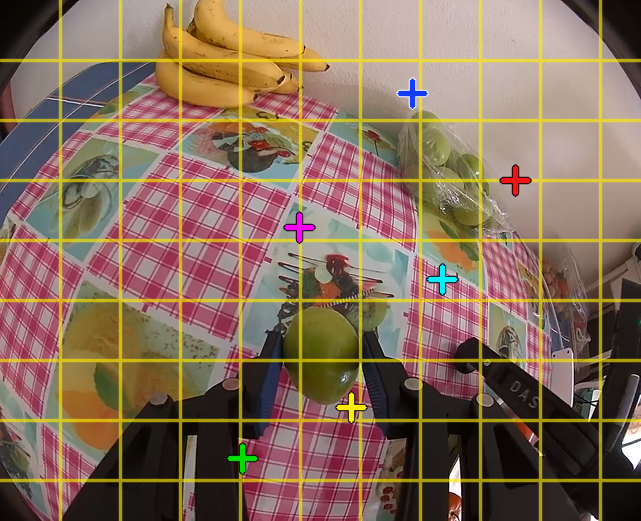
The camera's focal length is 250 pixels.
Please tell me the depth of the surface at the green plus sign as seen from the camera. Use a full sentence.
From where the picture was taken, the surface at the green plus sign is about 113 millimetres away.

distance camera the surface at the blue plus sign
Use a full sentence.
The surface at the blue plus sign is at a depth of 251 millimetres.

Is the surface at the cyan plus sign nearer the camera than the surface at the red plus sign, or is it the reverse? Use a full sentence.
Looking at the surface at the cyan plus sign and the surface at the red plus sign, what sits nearer the lens is the surface at the cyan plus sign.

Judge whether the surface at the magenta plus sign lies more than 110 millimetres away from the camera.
Yes

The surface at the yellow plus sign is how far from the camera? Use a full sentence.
The surface at the yellow plus sign has a depth from the camera of 149 millimetres.

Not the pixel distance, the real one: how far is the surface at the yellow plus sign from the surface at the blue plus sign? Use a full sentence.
The actual distance between the surface at the yellow plus sign and the surface at the blue plus sign is close to 370 millimetres.

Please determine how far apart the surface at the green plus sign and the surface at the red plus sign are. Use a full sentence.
The straight-line distance between the surface at the green plus sign and the surface at the red plus sign is 503 millimetres.

